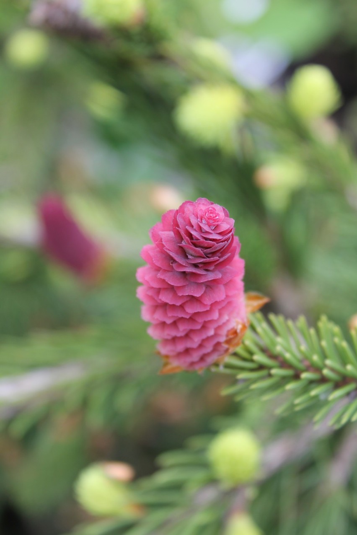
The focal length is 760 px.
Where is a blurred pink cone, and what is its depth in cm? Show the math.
Pixel: (69, 240)
Opposite edges: (40, 201), (98, 279)
Size in pixels = sqrt((98 - 40)**2 + (279 - 201)**2) = 97 px
Actual size ~ 3.2 cm
Depth = focal length * actual size / size in pixels = 760 * 3.2 / 97 = 25.1 cm
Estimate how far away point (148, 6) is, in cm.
20.5
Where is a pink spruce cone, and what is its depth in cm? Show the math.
Pixel: (194, 286)
Opposite edges: (192, 201), (194, 369)
Size in pixels = sqrt((194 - 192)**2 + (369 - 201)**2) = 168 px
Actual size ~ 3.4 cm
Depth = focal length * actual size / size in pixels = 760 * 3.4 / 168 = 15.4 cm
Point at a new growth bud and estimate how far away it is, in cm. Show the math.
Pixel: (210, 114)
Opposite edges: (179, 129), (243, 98)
Size in pixels = sqrt((243 - 179)**2 + (129 - 98)**2) = 71 px
Actual size ~ 2.0 cm
Depth = focal length * actual size / size in pixels = 760 * 2.0 / 71 = 21.4 cm
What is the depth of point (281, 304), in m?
0.242
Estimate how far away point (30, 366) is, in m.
0.221
